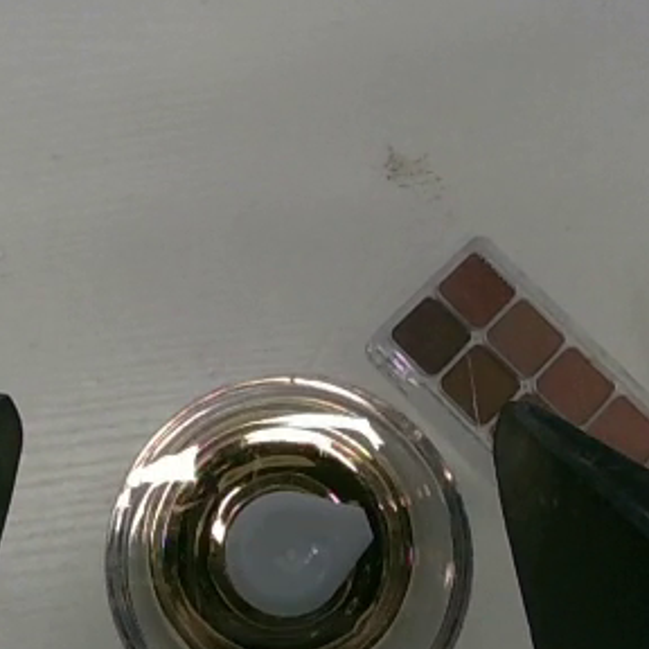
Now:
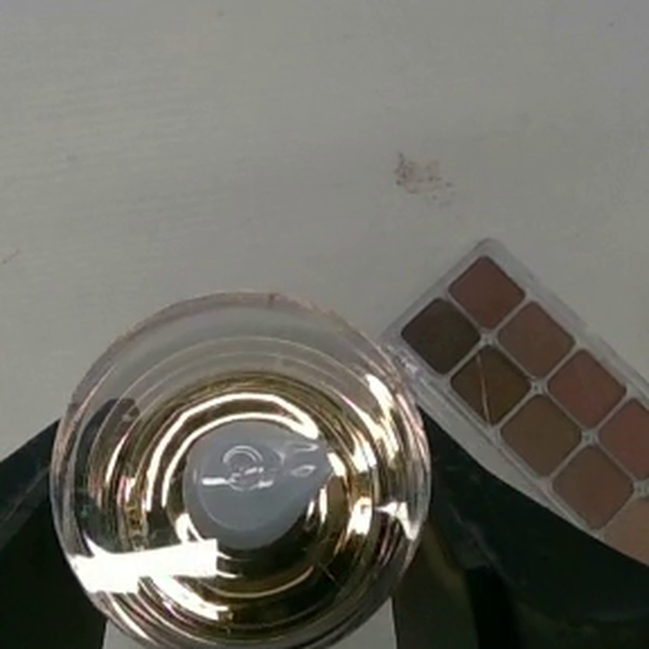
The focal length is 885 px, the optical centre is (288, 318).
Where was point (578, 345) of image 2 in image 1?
[567, 343]
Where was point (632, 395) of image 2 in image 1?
[619, 392]
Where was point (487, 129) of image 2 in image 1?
[478, 120]
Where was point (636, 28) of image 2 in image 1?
[629, 10]
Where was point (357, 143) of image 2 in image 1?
[345, 136]
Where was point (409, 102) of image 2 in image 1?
[398, 93]
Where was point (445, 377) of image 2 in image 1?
[435, 377]
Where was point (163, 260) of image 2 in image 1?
[151, 262]
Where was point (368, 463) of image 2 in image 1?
moved
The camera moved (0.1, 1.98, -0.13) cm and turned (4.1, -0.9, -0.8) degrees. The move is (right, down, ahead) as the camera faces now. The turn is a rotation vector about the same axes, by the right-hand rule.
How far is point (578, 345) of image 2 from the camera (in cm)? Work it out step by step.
Same point in image 1: (567, 343)
Lens distortion: small
Corrected for the turn = (567, 343) rotated by (-4.1, 0.9, 0.8) degrees = (583, 411)
Shift in y = 411 − 345 = 66 px
Pixels from centre = 411 − 318 = 93 px
Depth = (focal length × move down − pixels from centre × move ahead) ÷ shift = (885 × 1.98 − 93 × (-0.13)) ÷ 66 = (1752.3 − (-12.09)) ÷ 66 = 1764.39 ÷ 66 = 26.7 cm
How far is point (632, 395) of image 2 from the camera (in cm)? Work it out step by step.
Same point in image 1: (619, 392)
Lens distortion: small
Corrected for the turn = (619, 392) rotated by (-4.1, 0.9, 0.8) degrees = (636, 462)
Shift in y = 462 − 395 = 67 px
Pixels from centre = 462 − 318 = 144 px
Depth = (focal length × move down − pixels from centre × move ahead) ÷ shift = (885 × 1.98 − 144 × (-0.13)) ÷ 67 = (1752.3 − (-18.72)) ÷ 67 = 1771.02 ÷ 67 = 26.4 cm
